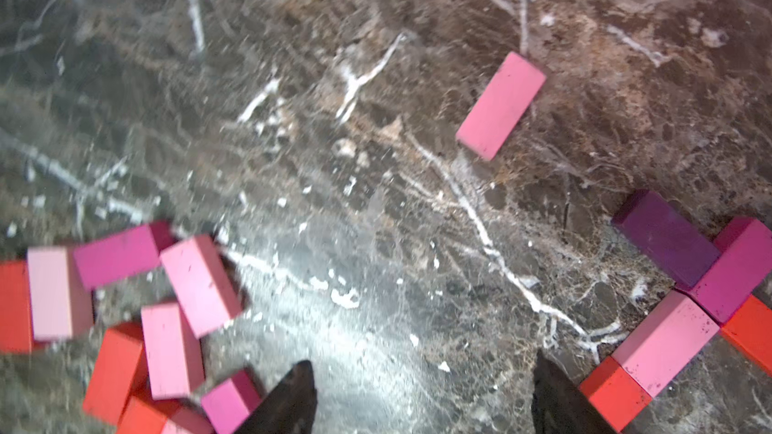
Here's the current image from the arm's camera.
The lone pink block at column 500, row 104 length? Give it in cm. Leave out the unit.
6.4
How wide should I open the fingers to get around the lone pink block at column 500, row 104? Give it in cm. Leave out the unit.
2.8
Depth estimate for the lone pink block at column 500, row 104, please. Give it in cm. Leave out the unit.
20.2
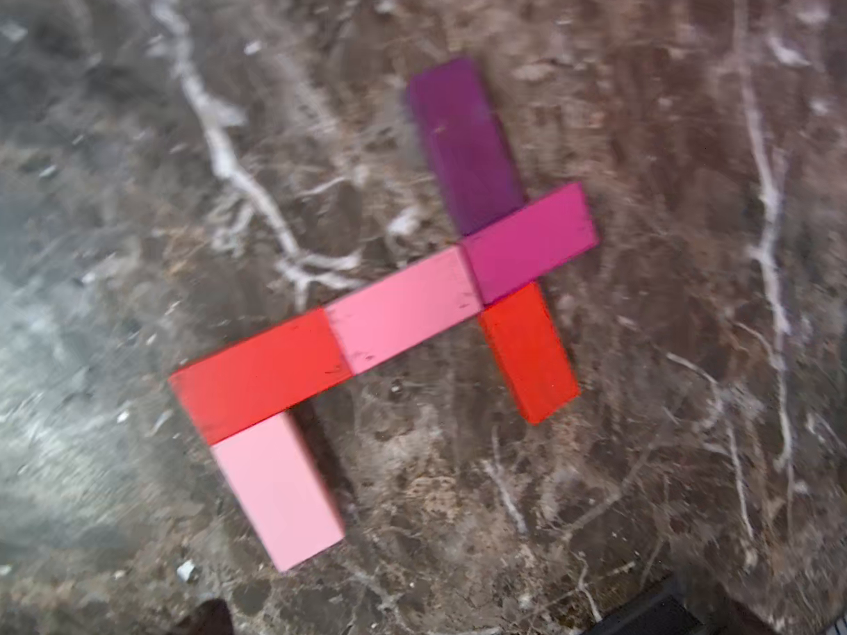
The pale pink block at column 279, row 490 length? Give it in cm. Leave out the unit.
5.9
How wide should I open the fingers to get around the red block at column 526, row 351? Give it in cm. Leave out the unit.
3.2
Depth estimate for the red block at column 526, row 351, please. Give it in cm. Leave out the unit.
21.8
